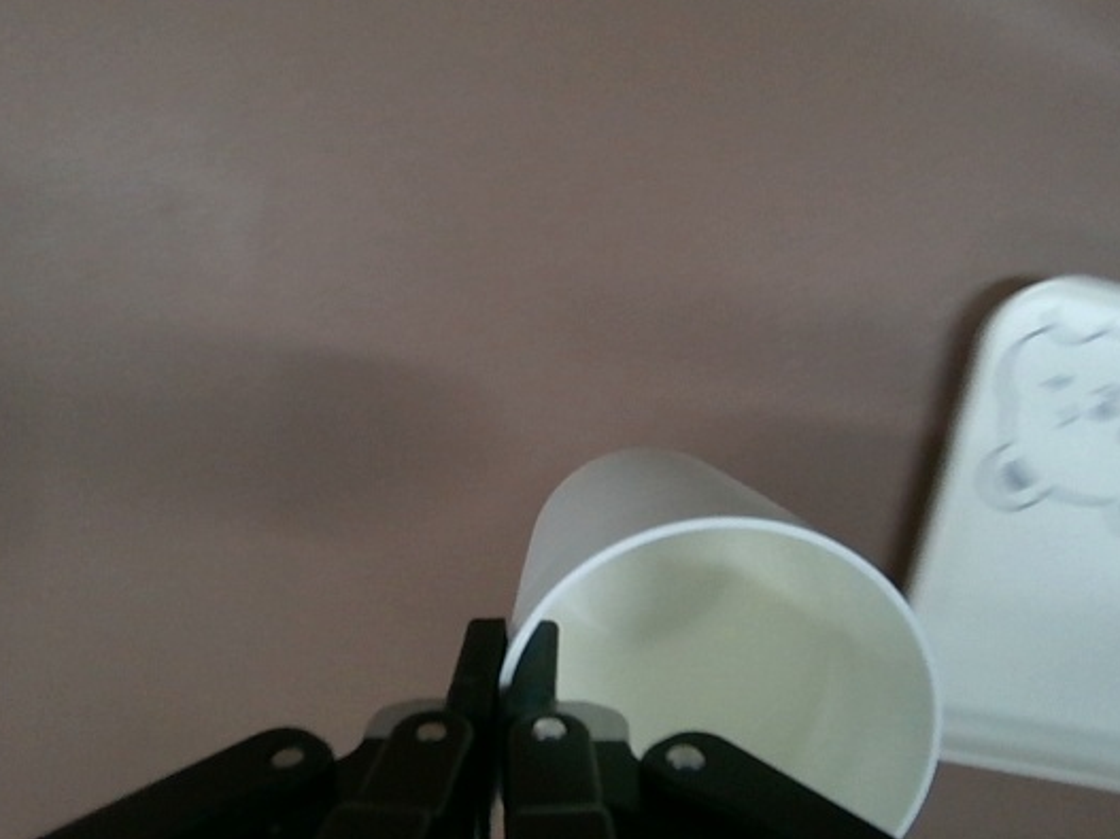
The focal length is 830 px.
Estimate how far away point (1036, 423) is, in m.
0.359
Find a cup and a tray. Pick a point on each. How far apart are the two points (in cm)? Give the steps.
Cup: at (727, 655), depth ≈ 20.6 cm
Tray: at (1084, 568), depth ≈ 36.9 cm
Difference in the image plane ≈ 19.5 cm
Depth difference = 36.9 - 20.6 = 16.3 cm
Straight-line distance = √(difference in the image plane² + depth difference²) = √(19.5² + 16.3²) = 25.4 cm
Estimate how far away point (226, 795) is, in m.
0.104
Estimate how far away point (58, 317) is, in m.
0.339
